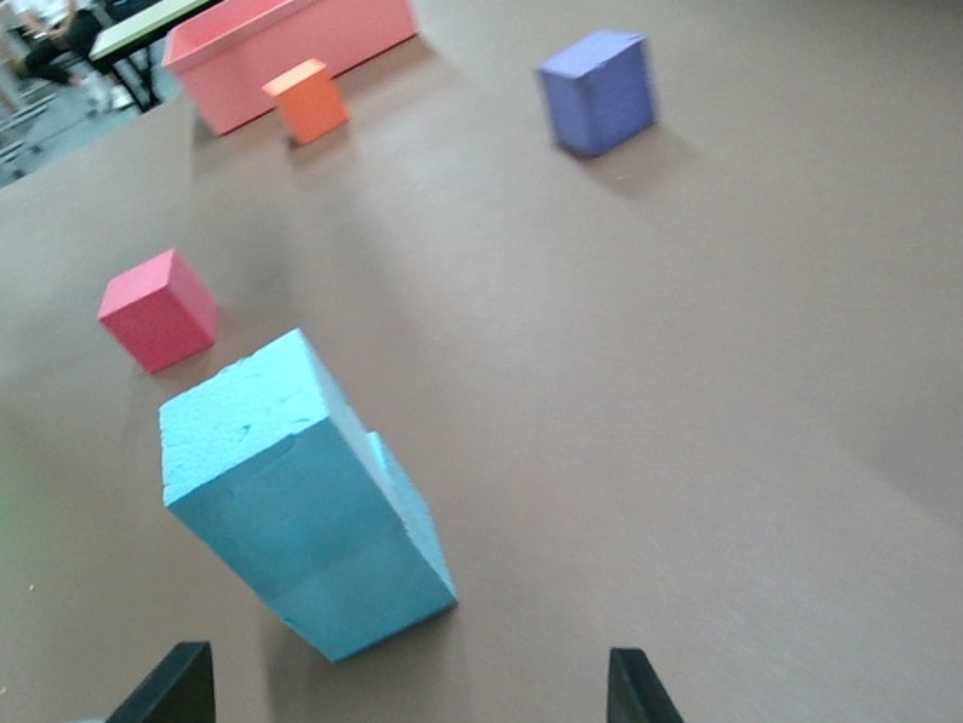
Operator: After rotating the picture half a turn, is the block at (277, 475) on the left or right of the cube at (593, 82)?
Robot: right
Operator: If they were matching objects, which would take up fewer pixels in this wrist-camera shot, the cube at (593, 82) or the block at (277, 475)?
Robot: the cube
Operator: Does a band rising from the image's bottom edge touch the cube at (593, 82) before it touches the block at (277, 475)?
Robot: no
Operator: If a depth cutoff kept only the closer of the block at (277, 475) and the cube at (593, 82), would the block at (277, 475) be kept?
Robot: yes
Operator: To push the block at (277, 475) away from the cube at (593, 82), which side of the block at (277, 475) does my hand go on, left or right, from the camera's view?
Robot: right
